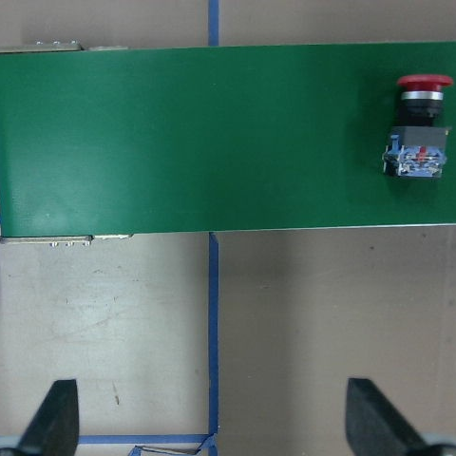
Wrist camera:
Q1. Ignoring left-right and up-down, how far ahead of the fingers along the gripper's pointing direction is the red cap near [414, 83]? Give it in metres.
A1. Still 0.206 m.

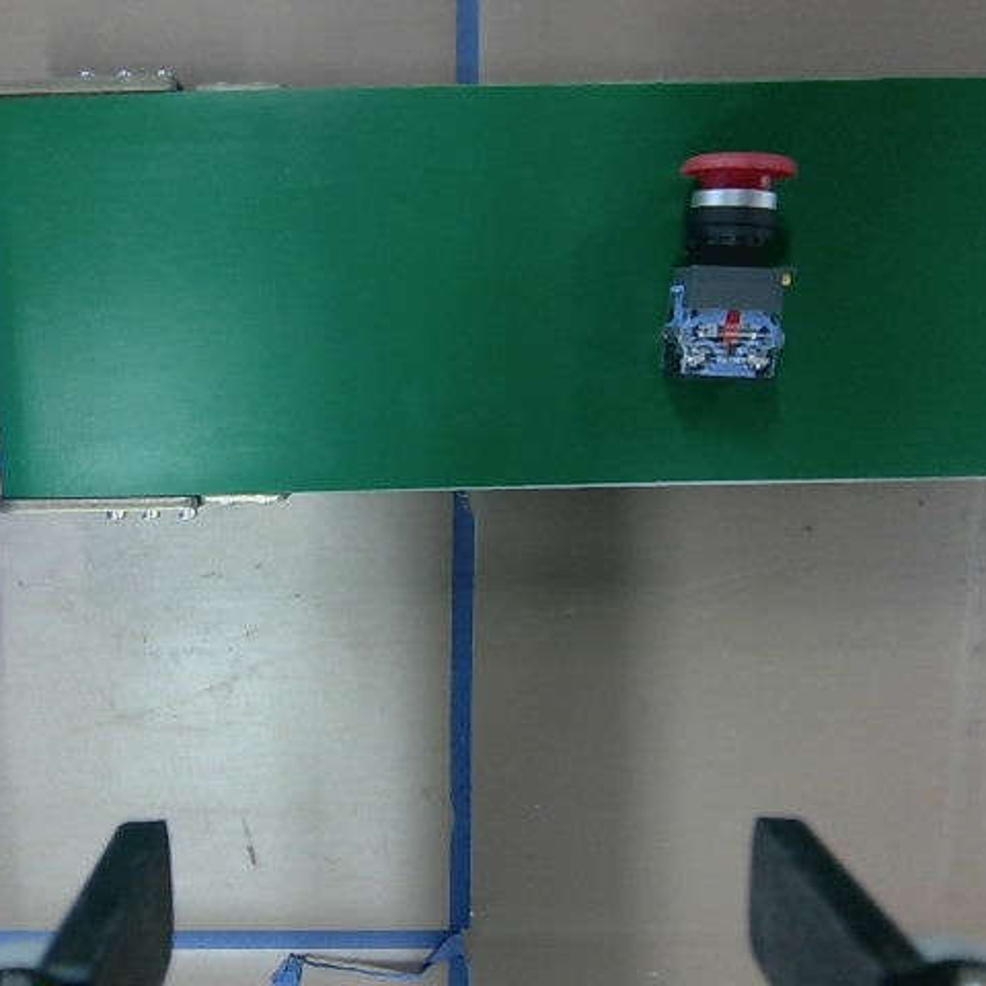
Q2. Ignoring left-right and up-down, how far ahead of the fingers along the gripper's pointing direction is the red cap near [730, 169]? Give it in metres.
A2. Still 0.202 m.

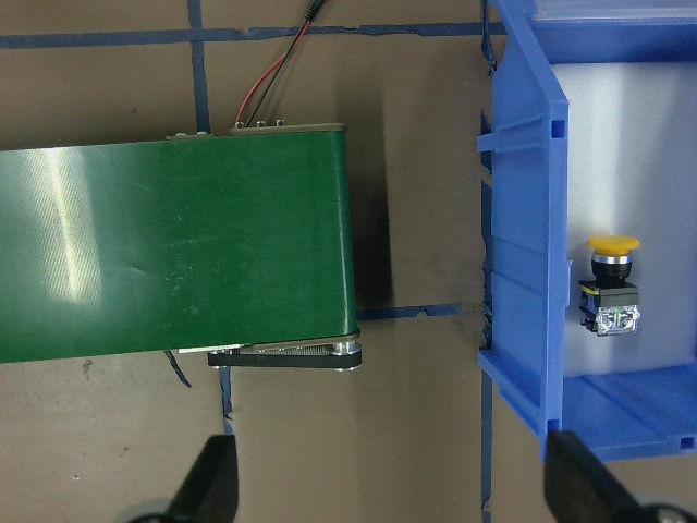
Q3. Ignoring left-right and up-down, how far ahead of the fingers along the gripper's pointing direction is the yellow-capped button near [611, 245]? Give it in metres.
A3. Still 0.251 m.

